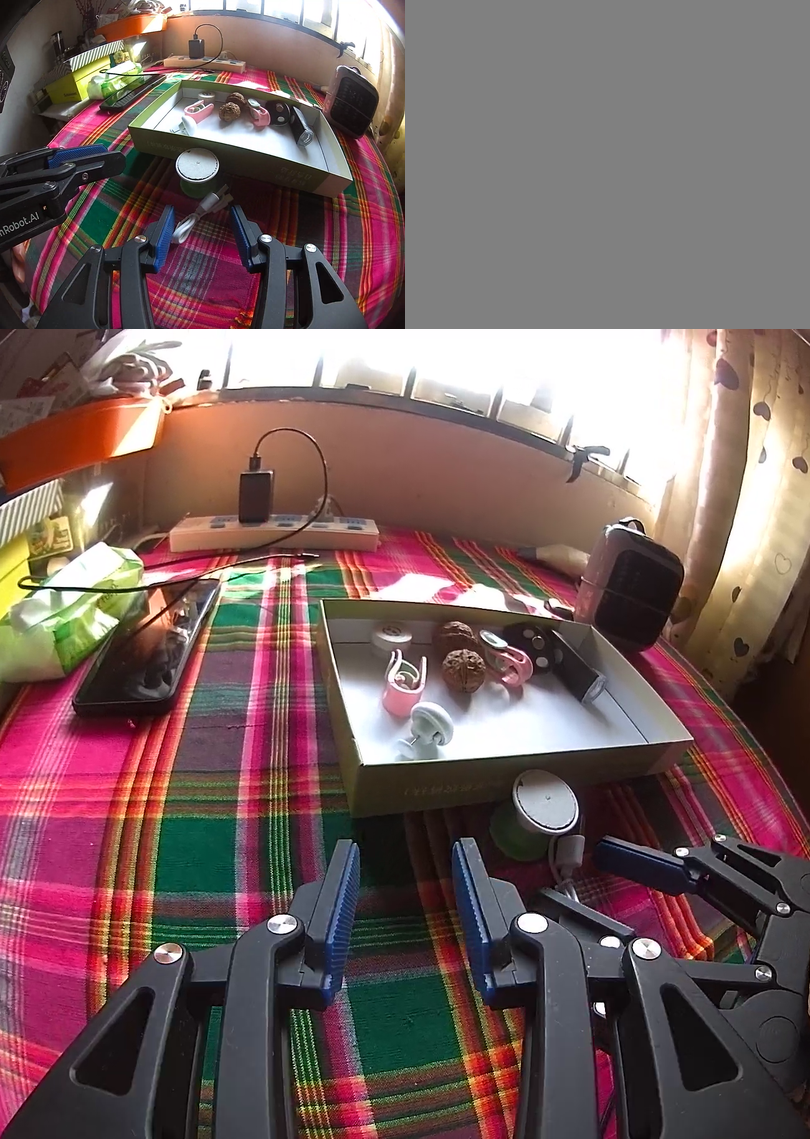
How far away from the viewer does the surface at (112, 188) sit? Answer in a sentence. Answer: The surface at (112, 188) sits about 14.3 cm away.
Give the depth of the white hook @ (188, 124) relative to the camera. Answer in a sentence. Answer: It's 16.5 cm away.
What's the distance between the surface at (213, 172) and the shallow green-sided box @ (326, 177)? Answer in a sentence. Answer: The distance is about 11.0 cm.
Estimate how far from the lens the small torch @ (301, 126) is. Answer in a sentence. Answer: It's roughly 16.9 cm from the lens.
